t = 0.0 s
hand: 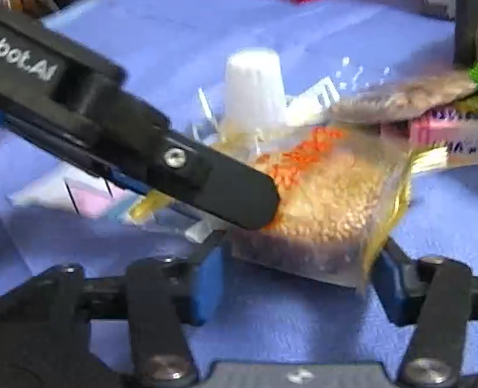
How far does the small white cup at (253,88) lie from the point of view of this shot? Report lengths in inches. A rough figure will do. 10 in
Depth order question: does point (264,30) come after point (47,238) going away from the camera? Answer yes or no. Yes
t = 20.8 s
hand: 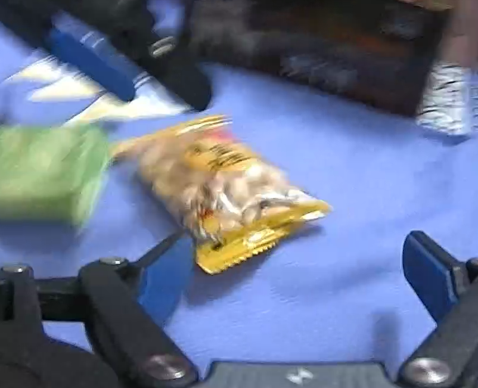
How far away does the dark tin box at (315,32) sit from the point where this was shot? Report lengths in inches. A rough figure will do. 11 in
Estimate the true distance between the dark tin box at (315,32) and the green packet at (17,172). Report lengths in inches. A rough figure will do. 8 in
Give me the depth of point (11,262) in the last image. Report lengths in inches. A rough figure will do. 6 in
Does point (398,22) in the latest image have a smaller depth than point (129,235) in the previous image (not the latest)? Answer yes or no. No
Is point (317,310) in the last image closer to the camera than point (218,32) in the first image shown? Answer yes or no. Yes
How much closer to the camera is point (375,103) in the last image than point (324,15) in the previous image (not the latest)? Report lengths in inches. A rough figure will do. 5 in
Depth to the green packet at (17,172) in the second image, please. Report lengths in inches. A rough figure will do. 7 in
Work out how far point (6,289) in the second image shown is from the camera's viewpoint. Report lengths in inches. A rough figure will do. 3 in
